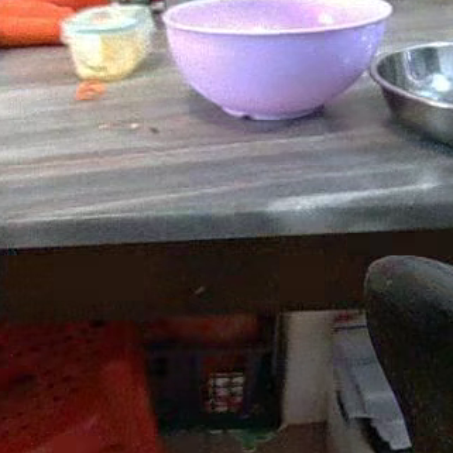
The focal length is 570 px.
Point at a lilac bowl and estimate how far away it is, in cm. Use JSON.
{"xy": [274, 51], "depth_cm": 31.3}
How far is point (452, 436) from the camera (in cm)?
7.6
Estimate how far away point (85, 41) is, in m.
0.46
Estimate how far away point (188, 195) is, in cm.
28.8
